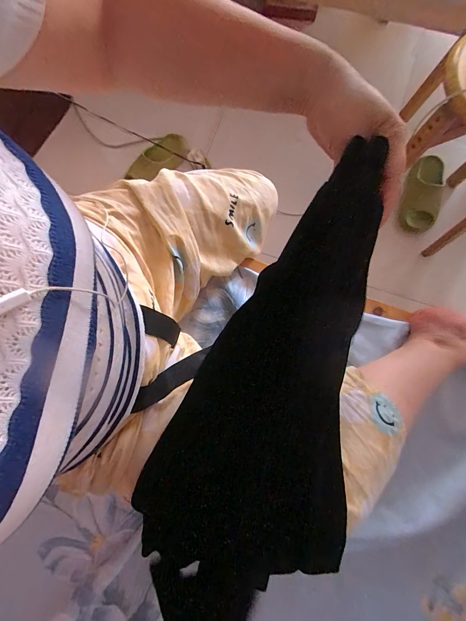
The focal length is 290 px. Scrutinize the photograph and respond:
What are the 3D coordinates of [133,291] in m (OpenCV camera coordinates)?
(-0.118, -0.023, 0.342)

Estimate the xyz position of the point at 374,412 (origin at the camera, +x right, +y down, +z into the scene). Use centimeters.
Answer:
(19.5, 14.0, 39.7)

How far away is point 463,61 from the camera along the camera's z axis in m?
0.60

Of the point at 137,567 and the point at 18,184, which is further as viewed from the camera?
the point at 137,567

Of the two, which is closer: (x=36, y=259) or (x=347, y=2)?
(x=36, y=259)

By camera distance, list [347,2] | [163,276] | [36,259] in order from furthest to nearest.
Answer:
[347,2] → [163,276] → [36,259]

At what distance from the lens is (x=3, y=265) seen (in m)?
0.18

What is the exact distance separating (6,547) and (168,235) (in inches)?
22.84

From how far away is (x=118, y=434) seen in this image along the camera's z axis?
352 mm

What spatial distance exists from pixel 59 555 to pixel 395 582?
547 millimetres

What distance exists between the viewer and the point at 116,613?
457 millimetres

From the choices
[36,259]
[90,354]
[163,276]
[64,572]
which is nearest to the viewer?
[36,259]

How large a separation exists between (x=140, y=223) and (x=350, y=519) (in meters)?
0.46

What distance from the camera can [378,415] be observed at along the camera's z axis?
0.40 m

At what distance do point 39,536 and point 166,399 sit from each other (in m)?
0.38

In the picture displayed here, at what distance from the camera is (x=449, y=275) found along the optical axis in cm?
87.9

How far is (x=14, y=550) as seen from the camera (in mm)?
480

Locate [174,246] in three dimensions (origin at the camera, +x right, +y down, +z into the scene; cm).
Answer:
(-8.7, -9.5, 43.2)

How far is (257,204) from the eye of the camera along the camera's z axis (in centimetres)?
52.4

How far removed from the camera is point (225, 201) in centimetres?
48.5

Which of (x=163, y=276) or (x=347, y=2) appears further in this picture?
(x=347, y=2)

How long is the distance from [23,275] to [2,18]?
15.0cm

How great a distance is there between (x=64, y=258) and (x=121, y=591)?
0.55m
